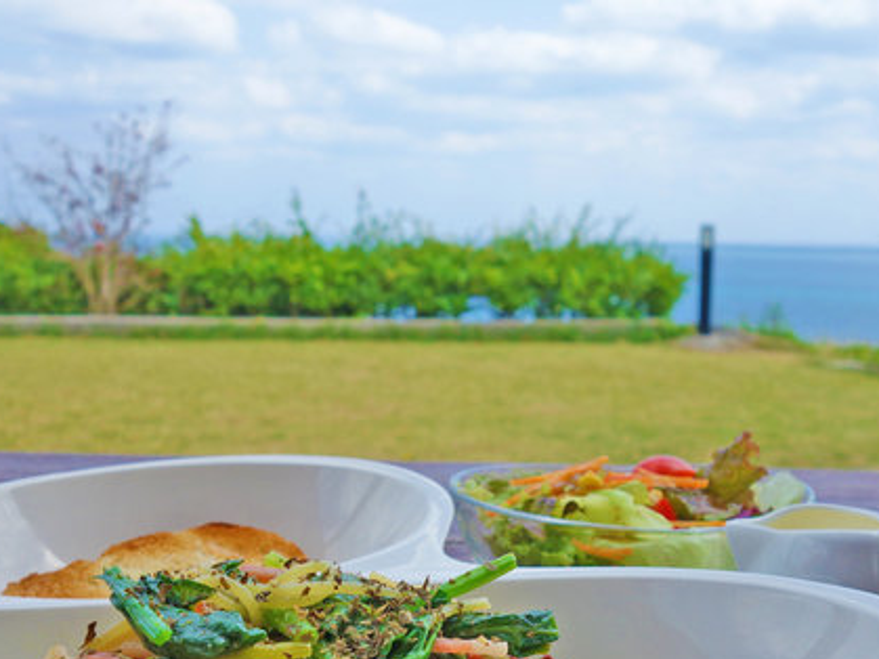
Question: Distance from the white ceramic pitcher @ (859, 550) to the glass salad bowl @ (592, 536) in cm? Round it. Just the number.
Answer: 9

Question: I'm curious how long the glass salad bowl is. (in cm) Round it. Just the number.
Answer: 11

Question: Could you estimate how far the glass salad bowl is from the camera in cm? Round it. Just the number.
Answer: 56

